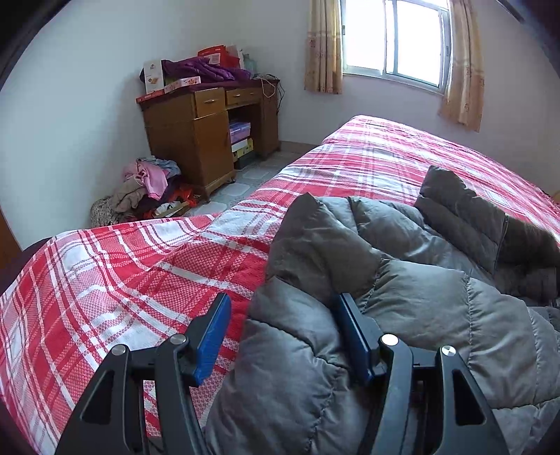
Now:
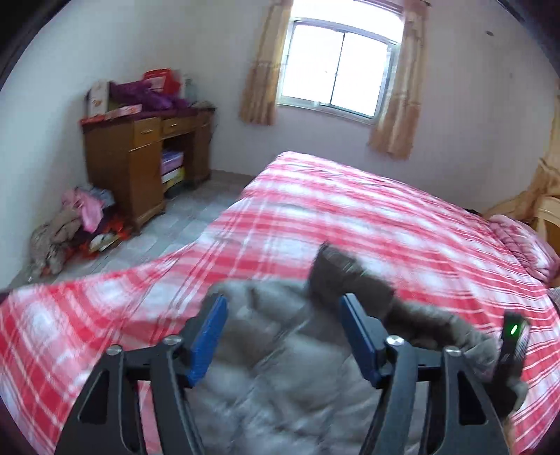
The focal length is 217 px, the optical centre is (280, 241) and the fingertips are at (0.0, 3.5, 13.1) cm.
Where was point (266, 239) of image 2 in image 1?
[359, 173]
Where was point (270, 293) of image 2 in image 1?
[379, 207]
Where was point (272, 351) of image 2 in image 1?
[377, 277]
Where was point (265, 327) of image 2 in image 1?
[370, 247]
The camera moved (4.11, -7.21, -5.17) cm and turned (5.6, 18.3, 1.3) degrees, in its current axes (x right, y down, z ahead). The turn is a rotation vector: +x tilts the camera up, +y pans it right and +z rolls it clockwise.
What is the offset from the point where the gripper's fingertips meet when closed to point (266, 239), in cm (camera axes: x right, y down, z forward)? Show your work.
Match in image 1: (359, 173)
Lens distortion: too large to triangulate
Depth ~ 39.1 cm
Right of the camera = (x - centre x) * depth / focal length = (266 - 280) * 39.1 / 217 = -2.5 cm
Down from the camera = (y - centre y) * depth / focal length = (239 - 241) * 39.1 / 217 = -0.4 cm
Offset = (right, down, depth) - fingertips = (-2.5, -0.4, 39.1) - (0.0, 3.5, 13.1) = (-2.5, -3.9, 26.0) cm
Between the fingers? no
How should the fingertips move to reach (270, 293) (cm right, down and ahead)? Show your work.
Match in image 1: (379, 207)
Lens distortion: small
Without the rotation = (379, 207) rotated by (-5.6, -18.3, -1.3) degrees = (303, 229)
Disparity in y = 229 - 293 = -64 px
Pixels from centre = 229 - 241 = -12 px
Depth = (focal length * move down - pixels from centre * move ahead) / disparity = (217 * (-7.21) - (-12) * (-5.17)) / (-64) = (-1564.57 - 62.04) / (-64) = -1626.61 / (-64) = 25.4 cm
Right of the camera = (x - centre x) * depth / focal length = (270 - 280) * 25.4 / 217 = -1.2 cm
Down from the camera = (y - centre y) * depth / focal length = (293 - 241) * 25.4 / 217 = 6.1 cm
Offset = (right, down, depth) - fingertips = (-1.2, 6.1, 25.4) - (0.0, 3.5, 13.1) = (-1.2, 2.6, 12.3) cm
Between the fingers? no
